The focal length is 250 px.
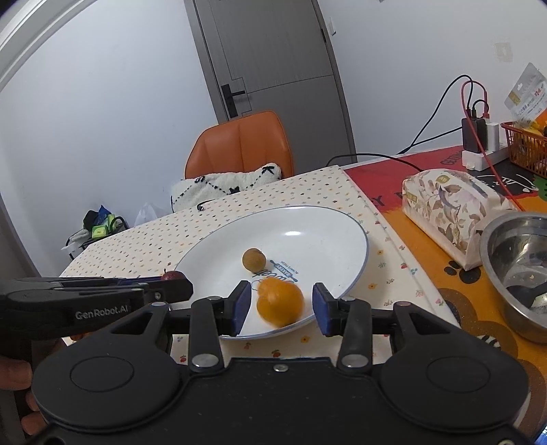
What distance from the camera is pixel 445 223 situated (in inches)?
8.82

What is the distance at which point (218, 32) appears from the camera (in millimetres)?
1338

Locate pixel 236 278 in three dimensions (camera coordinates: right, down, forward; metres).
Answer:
(-0.051, 0.061, 0.289)

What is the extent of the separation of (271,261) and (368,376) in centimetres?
25.2

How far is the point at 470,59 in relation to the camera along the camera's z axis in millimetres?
463

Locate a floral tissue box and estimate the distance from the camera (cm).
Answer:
[455, 209], 20.6 cm

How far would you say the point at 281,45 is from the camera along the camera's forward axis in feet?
4.69

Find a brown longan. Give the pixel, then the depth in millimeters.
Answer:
(254, 259), 279 millimeters

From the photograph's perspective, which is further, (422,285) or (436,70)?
(436,70)

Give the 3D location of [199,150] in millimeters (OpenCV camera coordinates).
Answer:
(-347, -323, 1021)

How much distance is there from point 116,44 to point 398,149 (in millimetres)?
2067

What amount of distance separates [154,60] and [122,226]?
1320mm

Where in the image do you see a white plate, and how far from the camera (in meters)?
(328, 233), 0.289 meters

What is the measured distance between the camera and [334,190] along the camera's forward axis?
0.46 metres

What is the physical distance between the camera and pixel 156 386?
4.3 cm

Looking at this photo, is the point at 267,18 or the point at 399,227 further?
the point at 267,18

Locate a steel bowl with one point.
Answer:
(520, 270)

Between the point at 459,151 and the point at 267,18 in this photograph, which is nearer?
the point at 459,151

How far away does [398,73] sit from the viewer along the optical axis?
34.74 inches

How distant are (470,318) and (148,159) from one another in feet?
6.56

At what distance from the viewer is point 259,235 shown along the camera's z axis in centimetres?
33.4
